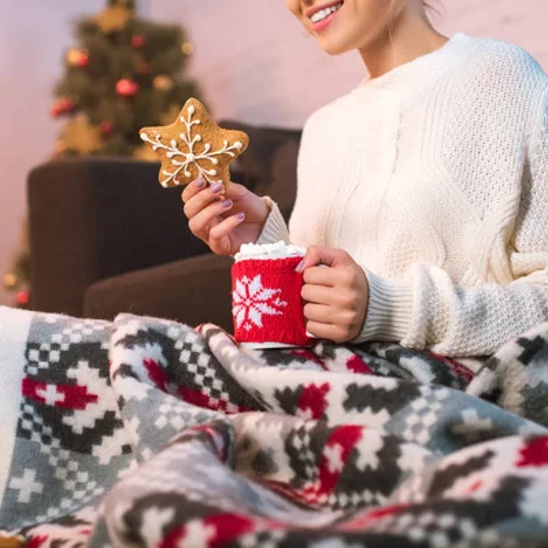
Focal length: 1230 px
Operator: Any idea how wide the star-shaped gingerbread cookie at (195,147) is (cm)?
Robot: ~12.4 cm
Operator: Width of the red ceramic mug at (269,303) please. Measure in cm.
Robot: ~7.6 cm
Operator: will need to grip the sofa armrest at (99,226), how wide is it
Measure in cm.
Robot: ~23.8 cm
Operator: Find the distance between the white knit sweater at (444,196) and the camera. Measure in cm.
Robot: ~148.3 cm
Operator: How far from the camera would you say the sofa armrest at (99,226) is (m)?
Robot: ~2.339 m
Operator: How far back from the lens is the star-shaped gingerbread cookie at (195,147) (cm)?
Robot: ~143.2 cm
